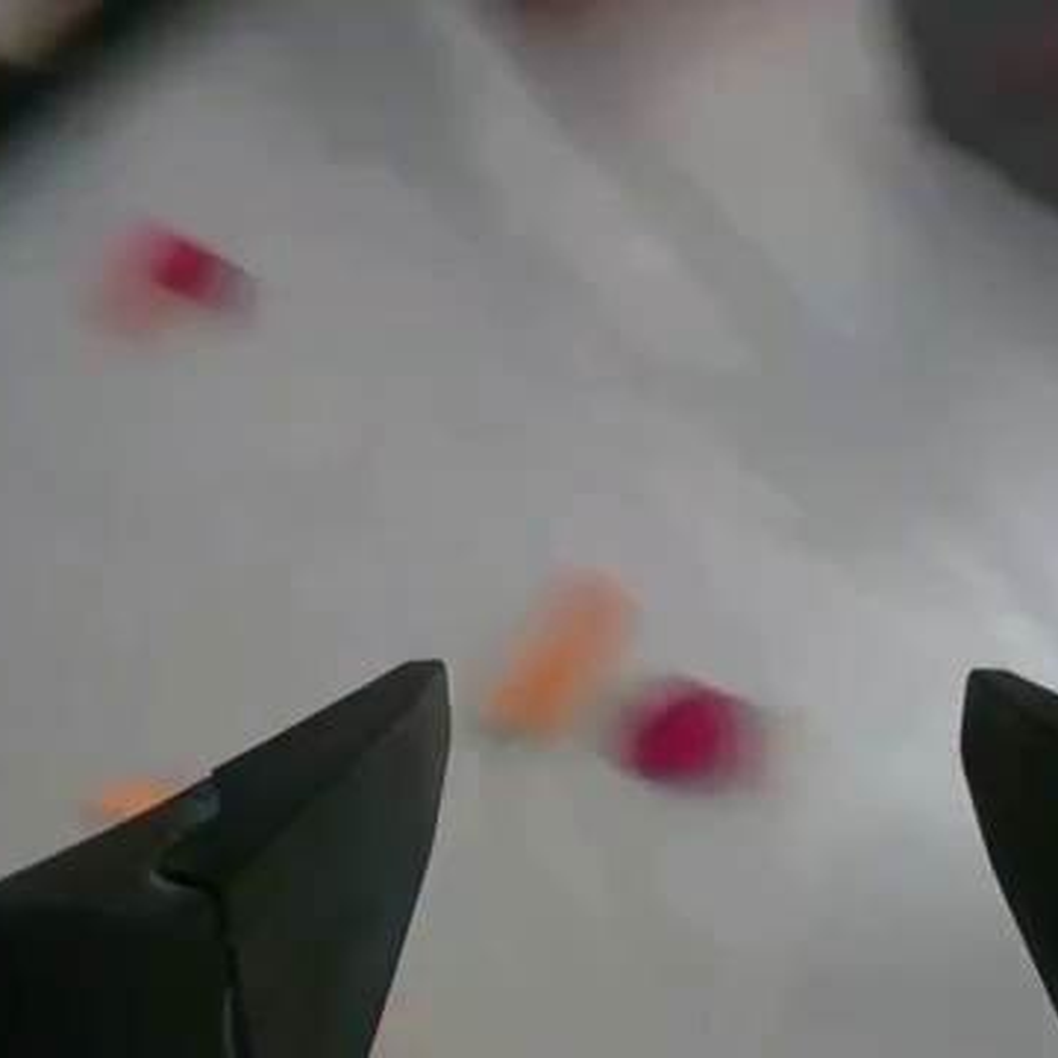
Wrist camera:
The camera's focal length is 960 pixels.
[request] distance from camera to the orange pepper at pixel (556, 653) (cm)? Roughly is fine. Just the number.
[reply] 30
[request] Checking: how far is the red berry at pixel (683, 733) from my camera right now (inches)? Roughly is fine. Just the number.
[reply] 10
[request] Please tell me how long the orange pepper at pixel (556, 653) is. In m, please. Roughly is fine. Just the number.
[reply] 0.06
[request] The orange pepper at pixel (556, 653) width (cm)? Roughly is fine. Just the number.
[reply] 3
